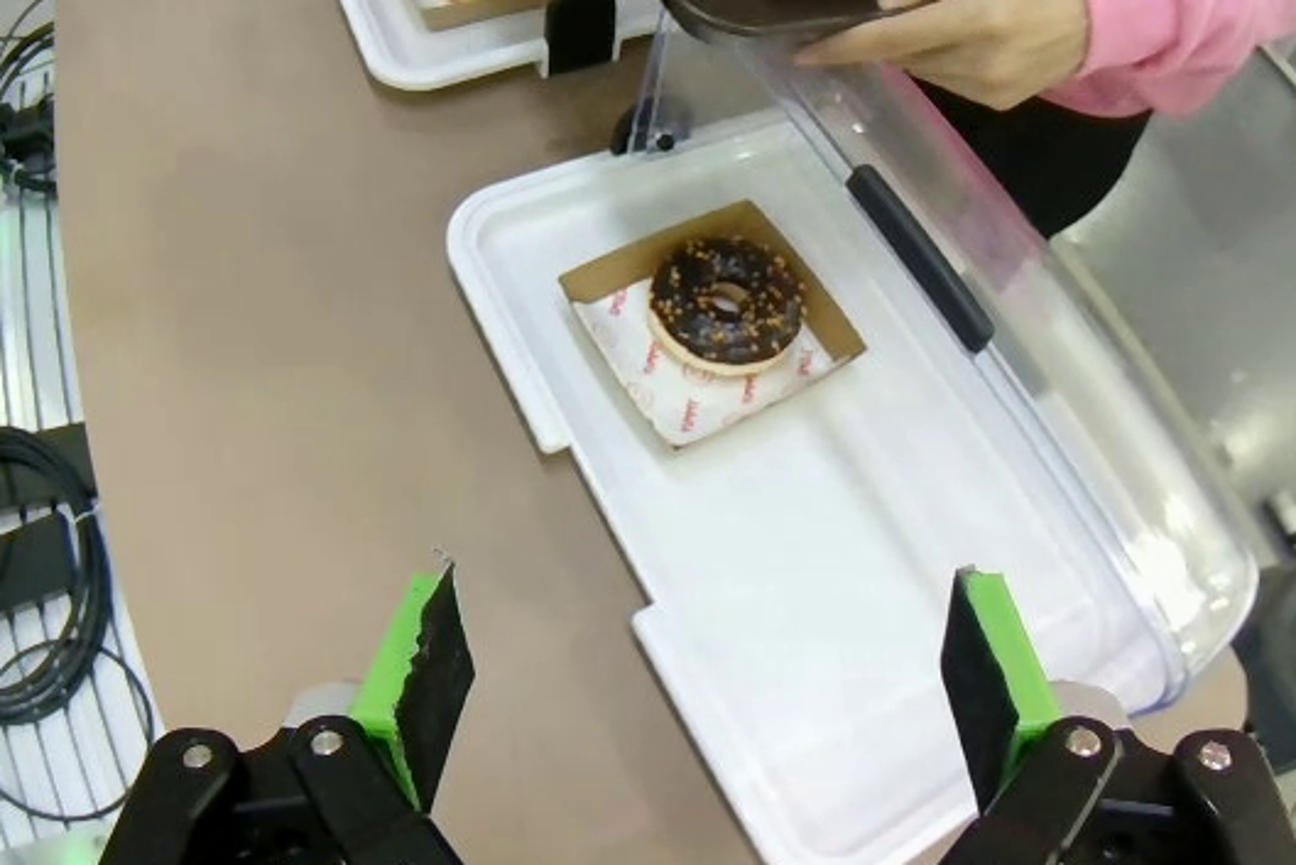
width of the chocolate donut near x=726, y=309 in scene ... 3.6 inches
